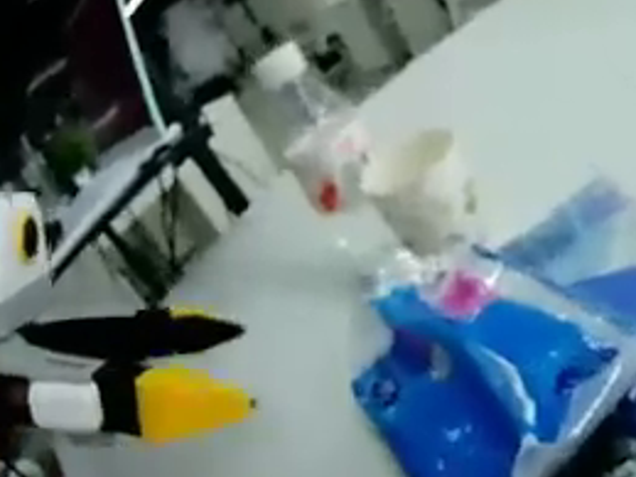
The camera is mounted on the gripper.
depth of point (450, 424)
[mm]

207 millimeters.

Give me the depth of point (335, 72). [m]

4.307 meters.

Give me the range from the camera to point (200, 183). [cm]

196.5 centimeters.

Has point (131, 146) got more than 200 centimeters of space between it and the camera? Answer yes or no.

No.

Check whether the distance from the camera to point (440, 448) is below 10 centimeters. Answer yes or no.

No.

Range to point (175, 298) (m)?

0.604 meters.

